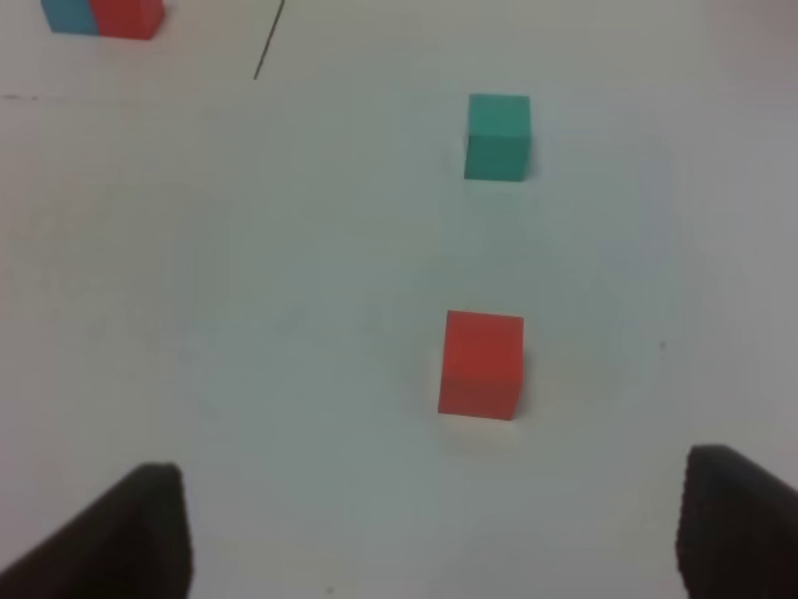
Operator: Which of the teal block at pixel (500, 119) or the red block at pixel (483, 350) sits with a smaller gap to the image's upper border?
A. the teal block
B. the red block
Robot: A
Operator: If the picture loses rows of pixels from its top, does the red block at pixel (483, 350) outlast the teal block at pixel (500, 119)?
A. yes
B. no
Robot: A
